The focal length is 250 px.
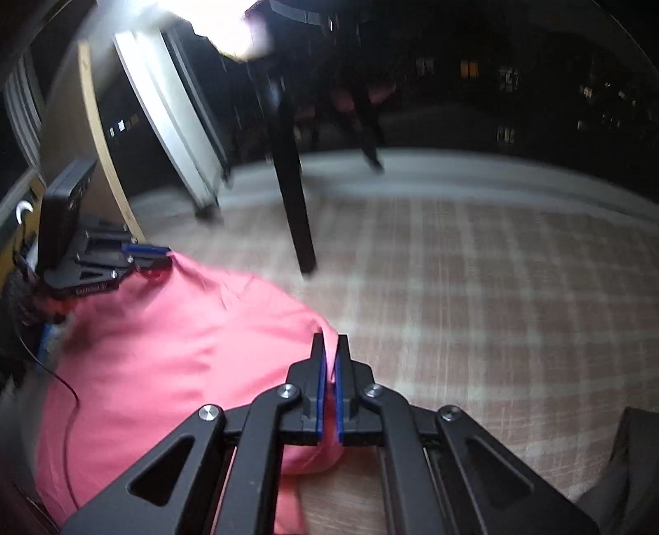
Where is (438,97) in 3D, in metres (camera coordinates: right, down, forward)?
(0.134, -0.222, 0.241)

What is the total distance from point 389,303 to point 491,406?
0.363 ft

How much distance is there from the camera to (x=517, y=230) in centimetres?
20.1

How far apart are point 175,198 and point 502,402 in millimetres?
596

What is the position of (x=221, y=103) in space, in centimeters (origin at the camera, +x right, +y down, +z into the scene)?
(-17.5, -27.4, 31.4)

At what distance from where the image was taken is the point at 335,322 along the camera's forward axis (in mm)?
196

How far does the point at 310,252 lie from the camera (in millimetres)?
223

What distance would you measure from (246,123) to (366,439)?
425 millimetres

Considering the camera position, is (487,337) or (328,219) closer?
(487,337)

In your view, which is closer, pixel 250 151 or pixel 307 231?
pixel 307 231

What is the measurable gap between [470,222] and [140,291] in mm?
357

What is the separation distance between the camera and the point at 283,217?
0.301 meters

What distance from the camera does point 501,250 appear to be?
194 millimetres

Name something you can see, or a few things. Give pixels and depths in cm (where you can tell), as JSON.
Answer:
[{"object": "pink garment", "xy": [173, 350], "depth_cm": 19.3}, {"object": "dark cloth", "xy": [626, 465]}]

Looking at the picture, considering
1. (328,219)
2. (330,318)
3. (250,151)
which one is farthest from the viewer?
(250,151)

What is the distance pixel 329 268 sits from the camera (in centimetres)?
23.1

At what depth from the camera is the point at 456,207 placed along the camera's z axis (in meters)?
0.240

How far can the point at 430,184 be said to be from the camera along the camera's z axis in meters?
0.273
